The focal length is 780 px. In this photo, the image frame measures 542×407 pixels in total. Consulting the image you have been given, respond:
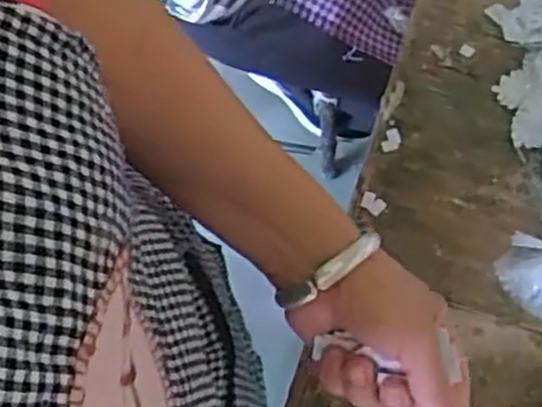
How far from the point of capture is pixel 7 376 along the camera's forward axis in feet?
0.541

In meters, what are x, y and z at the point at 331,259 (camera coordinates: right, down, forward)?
(0.029, 0.027, 0.374)

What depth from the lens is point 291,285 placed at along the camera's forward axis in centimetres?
38.4

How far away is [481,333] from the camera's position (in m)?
0.532

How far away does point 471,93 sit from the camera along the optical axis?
58.6 cm

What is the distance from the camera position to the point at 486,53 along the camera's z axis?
601 mm

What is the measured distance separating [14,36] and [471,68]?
0.466 m

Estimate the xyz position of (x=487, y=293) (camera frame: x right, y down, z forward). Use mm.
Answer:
(151, 63, 539)

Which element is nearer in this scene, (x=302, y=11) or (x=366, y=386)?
(x=366, y=386)

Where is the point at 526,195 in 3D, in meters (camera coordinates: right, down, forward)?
(0.187, -0.006, 0.559)

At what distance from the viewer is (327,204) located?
1.240ft

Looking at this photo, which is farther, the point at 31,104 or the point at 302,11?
the point at 302,11

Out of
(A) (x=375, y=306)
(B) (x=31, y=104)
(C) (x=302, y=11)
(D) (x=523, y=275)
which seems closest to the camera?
(B) (x=31, y=104)

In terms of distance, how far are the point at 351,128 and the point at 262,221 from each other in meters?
0.760

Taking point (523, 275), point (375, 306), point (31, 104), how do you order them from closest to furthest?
point (31, 104) < point (375, 306) < point (523, 275)

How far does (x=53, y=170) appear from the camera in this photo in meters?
0.187

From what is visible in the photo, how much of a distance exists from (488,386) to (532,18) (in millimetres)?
274

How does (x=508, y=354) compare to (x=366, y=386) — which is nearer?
(x=366, y=386)

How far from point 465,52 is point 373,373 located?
0.305 m

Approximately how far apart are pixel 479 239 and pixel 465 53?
0.497ft

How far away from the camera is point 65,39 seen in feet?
0.674

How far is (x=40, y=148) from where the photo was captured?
0.186 m

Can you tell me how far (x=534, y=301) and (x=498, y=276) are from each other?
0.103 feet
